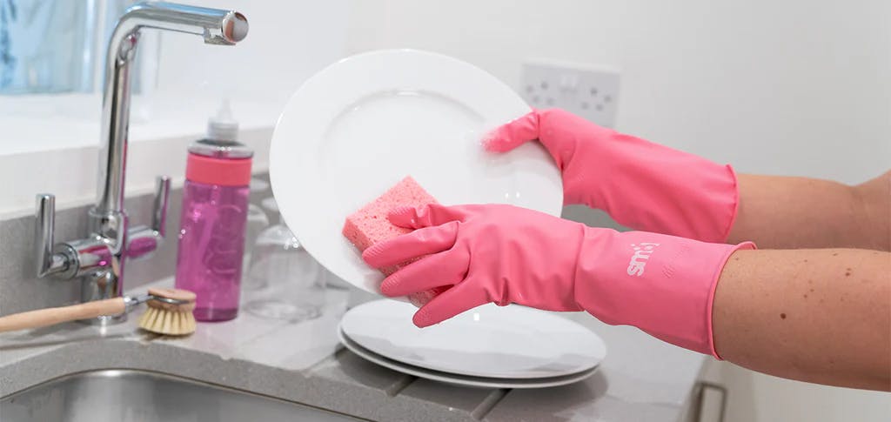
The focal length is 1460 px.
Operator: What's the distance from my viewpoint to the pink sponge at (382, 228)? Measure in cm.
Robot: That's 133.3 cm.
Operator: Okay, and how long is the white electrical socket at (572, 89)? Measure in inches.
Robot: Around 5.0 in, longest side.
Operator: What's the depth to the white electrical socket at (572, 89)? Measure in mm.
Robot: It's 1896 mm away.
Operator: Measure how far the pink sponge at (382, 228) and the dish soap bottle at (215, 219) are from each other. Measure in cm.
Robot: My estimate is 25.5 cm.
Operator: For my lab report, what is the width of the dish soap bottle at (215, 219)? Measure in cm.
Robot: Maybe 6.7 cm.
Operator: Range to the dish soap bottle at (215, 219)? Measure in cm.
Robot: Its depth is about 151.2 cm.
